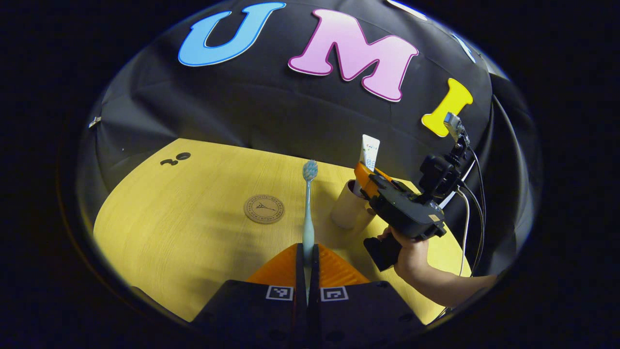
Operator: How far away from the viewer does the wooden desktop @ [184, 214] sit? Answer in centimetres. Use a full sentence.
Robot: The wooden desktop @ [184, 214] is at a depth of 23.5 centimetres.
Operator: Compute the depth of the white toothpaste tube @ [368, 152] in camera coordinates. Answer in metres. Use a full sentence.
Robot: In this image, the depth of the white toothpaste tube @ [368, 152] is roughly 0.278 metres.
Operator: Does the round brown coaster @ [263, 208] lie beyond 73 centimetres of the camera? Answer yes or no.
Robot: no
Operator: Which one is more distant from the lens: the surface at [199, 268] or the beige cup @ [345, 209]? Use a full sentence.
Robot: Given the surface at [199, 268] and the beige cup @ [345, 209], the farther one from the lens is the beige cup @ [345, 209].
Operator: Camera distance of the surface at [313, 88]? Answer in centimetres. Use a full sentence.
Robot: In this image, the depth of the surface at [313, 88] is roughly 37.1 centimetres.
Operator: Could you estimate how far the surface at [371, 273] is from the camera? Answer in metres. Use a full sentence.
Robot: The surface at [371, 273] lies at roughly 0.229 metres from the camera.
